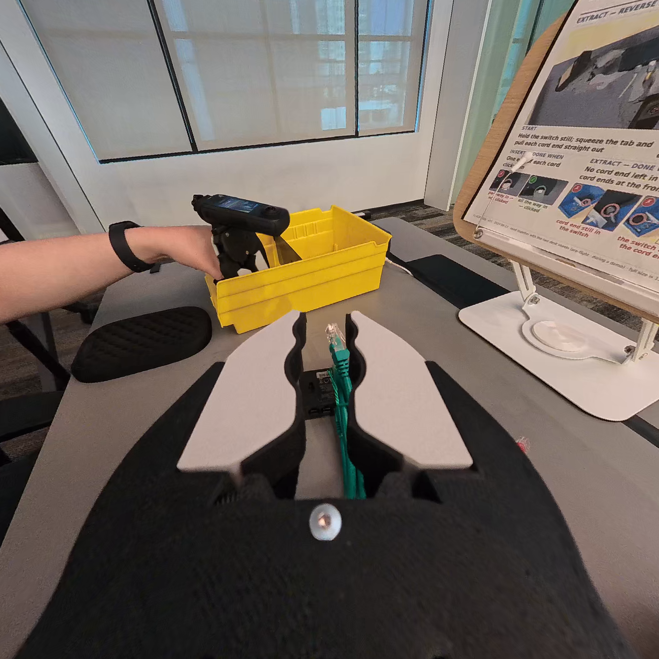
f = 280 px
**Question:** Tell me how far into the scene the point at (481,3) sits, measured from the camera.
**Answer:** about 2259 mm

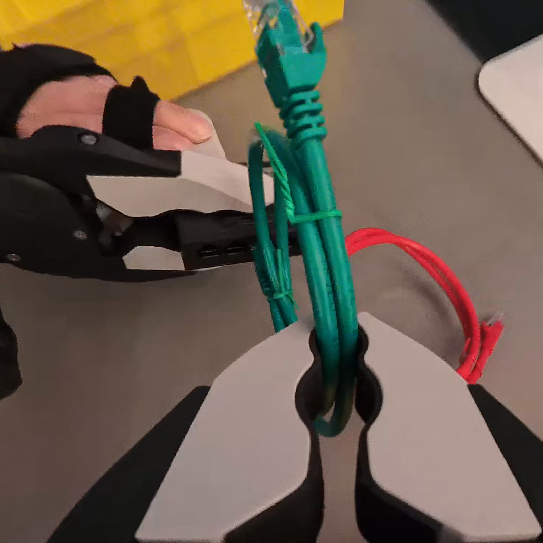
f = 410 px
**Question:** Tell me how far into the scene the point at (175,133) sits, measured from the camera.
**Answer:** about 230 mm

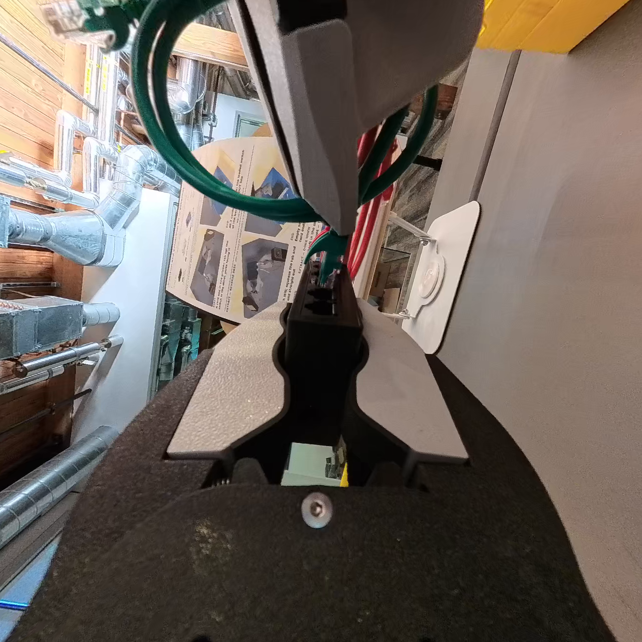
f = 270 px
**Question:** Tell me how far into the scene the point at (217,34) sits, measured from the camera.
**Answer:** about 2334 mm

